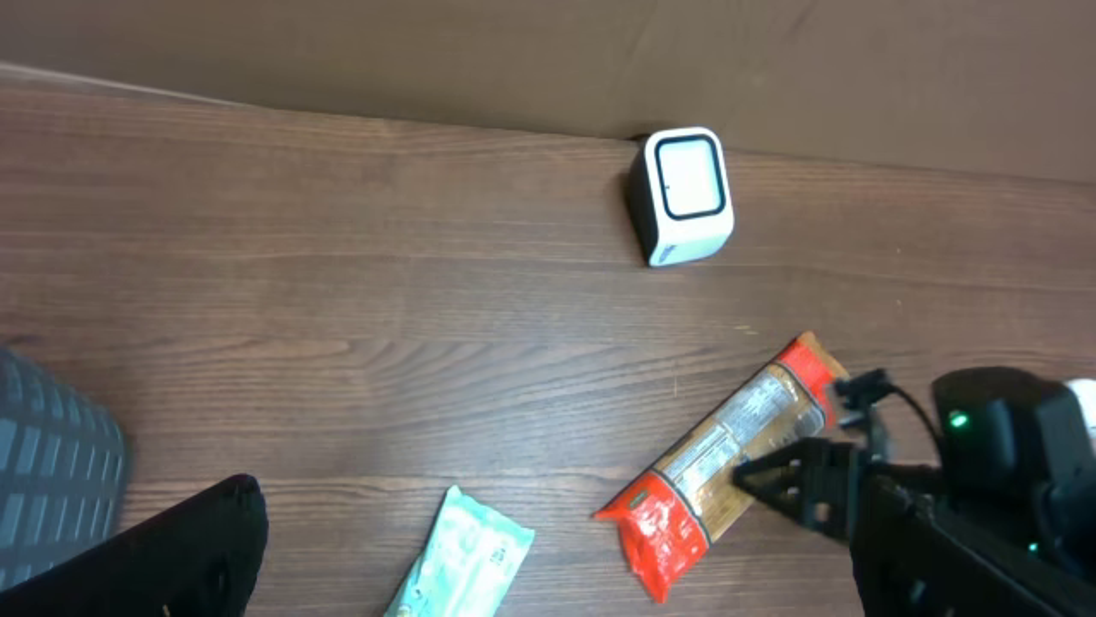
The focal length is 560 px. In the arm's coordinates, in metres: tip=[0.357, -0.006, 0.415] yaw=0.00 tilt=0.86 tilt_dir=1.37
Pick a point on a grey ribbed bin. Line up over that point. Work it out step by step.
Grey ribbed bin: at (62, 443)
Where the gripper would land: (441, 524)
Gap right in the picture ≈ -0.240 m
Gap up in the picture ≈ 0.044 m
Picture right, in the arm's axes = (cos(yaw), sin(yaw)) = (cos(0.00), sin(0.00)) = (1.000, 0.000)
Picture up, in the arm's axes = (-sin(yaw), cos(yaw)) = (0.000, 1.000)
Move = gap right × picture right + gap up × picture up = -0.240 × (1.000, 0.000) + 0.044 × (0.000, 1.000) = (-0.240, 0.044) m
Target = tip + move = (0.357, -0.006) + (-0.240, 0.044) = (0.117, 0.038) m
Distance to move = √((-0.240)² + 0.044²) = 0.244 m
Lined up before moving (within 0.02 m)? 0.244 ≥ 0.02, so no
